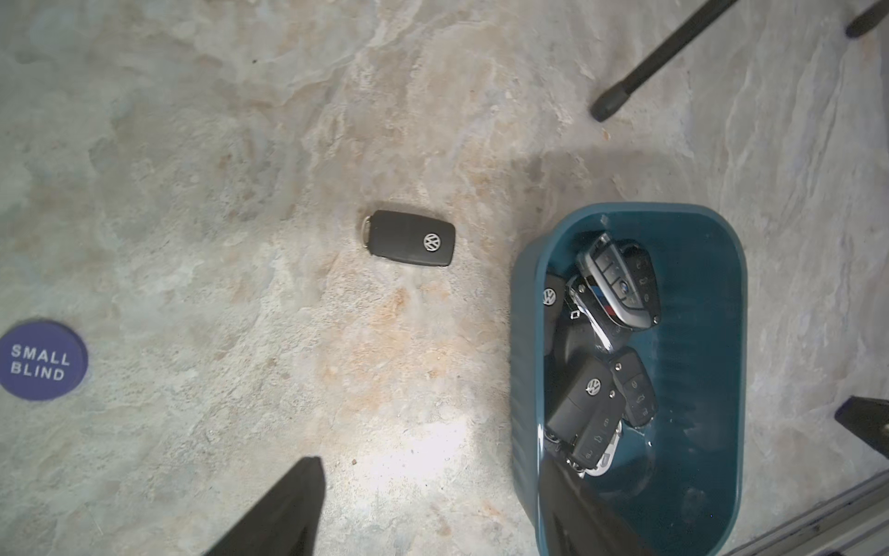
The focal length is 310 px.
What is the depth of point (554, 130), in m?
0.25
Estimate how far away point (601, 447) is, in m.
0.25
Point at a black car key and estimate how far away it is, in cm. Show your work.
Pixel: (405, 238)
Endpoints: (364, 230), (454, 246)
Span in the image = sqrt((454 - 364)**2 + (246 - 230)**2) = 91 px
Actual span ~ 6.5 cm
Distance from the camera = focal length * actual span / span in the image = 310 * 6.5 / 91 = 22.1 cm
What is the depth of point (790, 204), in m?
0.31
